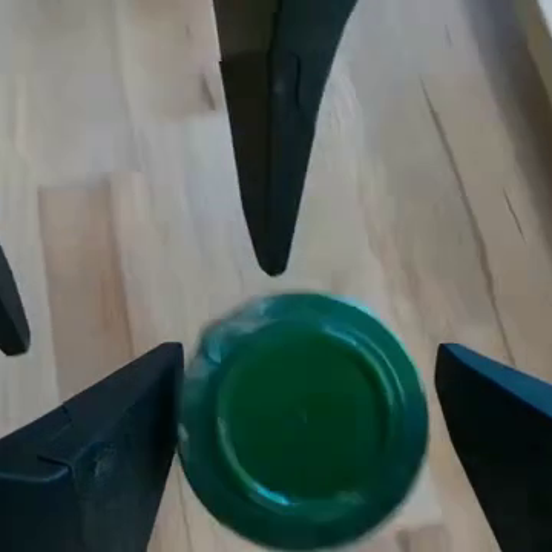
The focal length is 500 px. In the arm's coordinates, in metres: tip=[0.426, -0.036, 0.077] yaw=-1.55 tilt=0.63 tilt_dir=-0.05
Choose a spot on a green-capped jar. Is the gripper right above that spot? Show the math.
Green-capped jar: pixel (302, 417)
Where the gripper would land: (314, 361)
Offset right in the picture ≈ -0.006 m
Offset up in the picture ≈ -0.012 m
Picture right, in the arm's axes = (cos(yaw), sin(yaw)) = (cos(-1.55), sin(-1.55)) = (0.021, -1.000)
Picture up, in the arm's axes = (-sin(yaw), cos(yaw)) = (1.000, 0.021)
Move = offset right · picture right + offset up · picture up = -0.006 · (0.021, -1.000) + (-0.012) · (1.000, 0.021) = (-0.012, 0.006) m
Target = tip + move = (0.426, -0.036) + (-0.012, 0.006) = (0.414, -0.030) m
Length of the move = √((-0.012)² + 0.006²) = 0.013 m
Lined up (within 0.02 m)? 0.013 < 0.02, so yes
